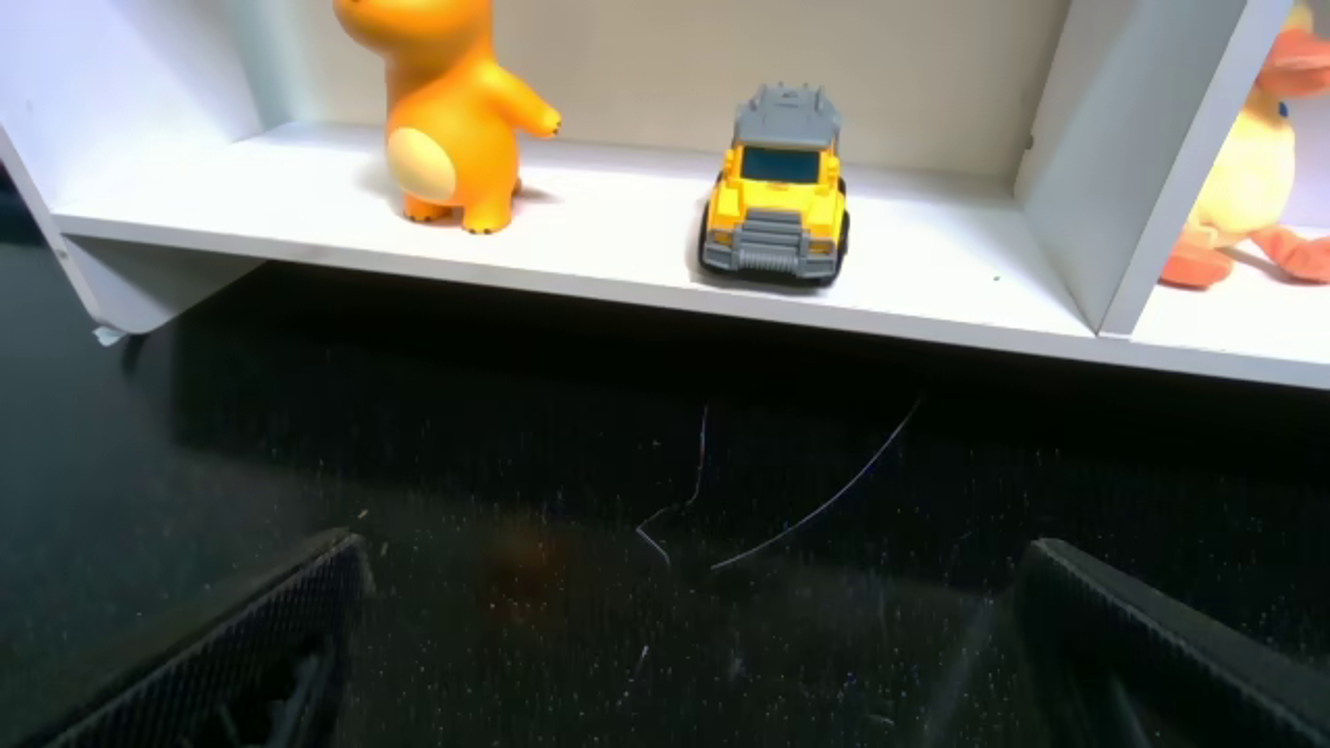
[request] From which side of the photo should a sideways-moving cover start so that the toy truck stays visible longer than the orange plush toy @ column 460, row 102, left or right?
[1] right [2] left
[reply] 2
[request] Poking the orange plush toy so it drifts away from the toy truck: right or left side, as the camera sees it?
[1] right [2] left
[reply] 1
